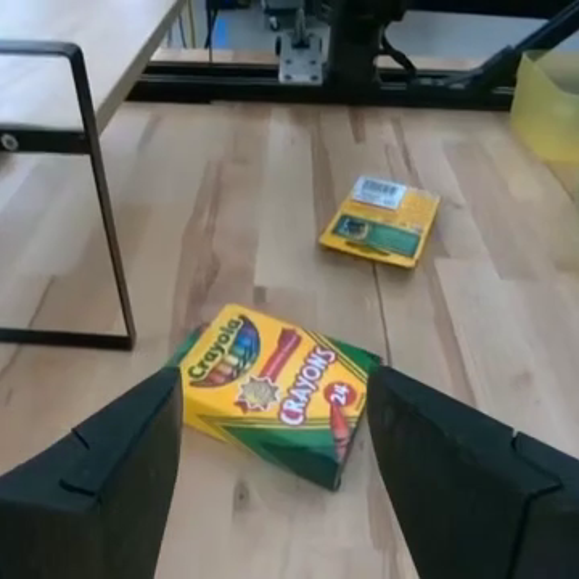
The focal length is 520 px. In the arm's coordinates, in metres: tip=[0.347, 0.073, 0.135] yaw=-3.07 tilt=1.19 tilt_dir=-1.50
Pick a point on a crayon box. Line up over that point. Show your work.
Crayon box: at (272, 391)
Going straight down, the gripper lands: below the image
Error right in the image ≈ 0.010 m
Error up in the image ≈ 0.099 m
Image right, in the arm's axes = (cos(yaw), sin(yaw)) = (cos(-3.07), sin(-3.07)) = (-0.997, -0.072)
Image up, in the arm's axes = (-sin(yaw), cos(yaw)) = (0.072, -0.997)
Move = error right × image right + error up × image up = 0.010 × (-0.997, -0.072) + 0.099 × (0.072, -0.997) = (-0.003, -0.099) m
Target = tip + move = (0.347, 0.073) + (-0.003, -0.099) = (0.344, -0.026) m
Distance to move = √((-0.003)² + (-0.099)²) = 0.099 m
Lined up before moving (within 0.02 m)? 0.099 ≥ 0.02, so no
